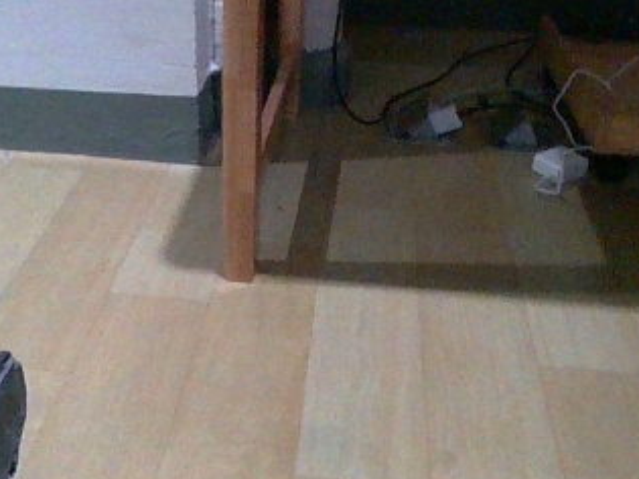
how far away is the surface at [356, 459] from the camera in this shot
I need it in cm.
Around 75.6 cm

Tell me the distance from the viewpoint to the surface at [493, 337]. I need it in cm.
Around 91.2 cm

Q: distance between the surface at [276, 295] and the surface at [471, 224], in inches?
Around 12.1 in

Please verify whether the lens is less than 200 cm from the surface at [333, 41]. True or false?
True

